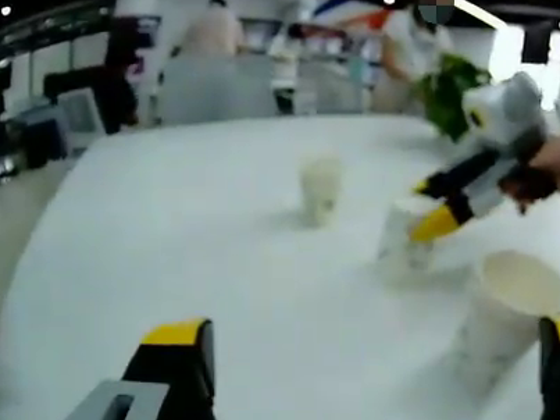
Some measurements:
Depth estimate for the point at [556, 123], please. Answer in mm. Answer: Roughly 3251 mm
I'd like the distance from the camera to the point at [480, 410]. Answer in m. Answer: Roughly 0.152 m
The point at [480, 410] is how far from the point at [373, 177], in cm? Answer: Roughly 49.7 cm
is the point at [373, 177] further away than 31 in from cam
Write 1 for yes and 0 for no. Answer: 0
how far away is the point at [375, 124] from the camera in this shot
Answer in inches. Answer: Roughly 43.9 in
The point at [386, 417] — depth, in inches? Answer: Roughly 6.7 in
